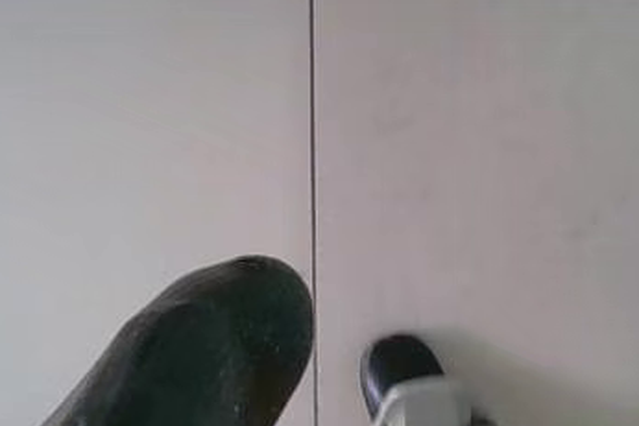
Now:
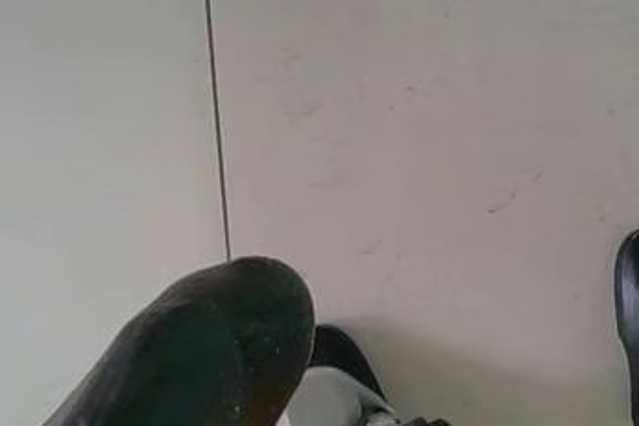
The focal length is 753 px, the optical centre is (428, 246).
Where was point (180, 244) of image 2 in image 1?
[268, 244]
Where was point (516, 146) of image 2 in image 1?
[602, 170]
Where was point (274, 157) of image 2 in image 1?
[365, 166]
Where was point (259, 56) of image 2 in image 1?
[358, 67]
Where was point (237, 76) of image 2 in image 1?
[336, 85]
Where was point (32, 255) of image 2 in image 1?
[128, 245]
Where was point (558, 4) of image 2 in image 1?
out of view
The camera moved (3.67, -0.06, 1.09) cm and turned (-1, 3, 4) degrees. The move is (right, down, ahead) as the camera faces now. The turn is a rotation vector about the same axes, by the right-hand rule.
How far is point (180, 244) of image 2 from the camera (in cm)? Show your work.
Same point in image 1: (268, 244)
Lens distortion: small
Corrected for the turn = (268, 244) rotated by (1, -3, -4) degrees = (226, 243)
Parallax in x = 226 - 180 = 46 px
Pixels from centre = 226 - 428 = -202 px
Depth = (focal length * move right - pixels from centre * move ahead) / parallax = (753 * 3.67 - (-202) * 1.09) / 46 = (2763.51 - (-220.18)) / 46 = 2983.69 / 46 = 64.9 cm
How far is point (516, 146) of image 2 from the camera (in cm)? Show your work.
Same point in image 1: (602, 170)
Lens distortion: small
Corrected for the turn = (602, 170) rotated by (1, -3, -4) degrees = (555, 147)
Parallax in x = 555 - 516 = 39 px
Pixels from centre = 555 - 428 = 127 px
Depth = (focal length * move right - pixels from centre * move ahead) / parallax = (753 * 3.67 - 127 * 1.09) / 39 = (2763.51 - 138.43) / 39 = 2625.08 / 39 = 67.3 cm
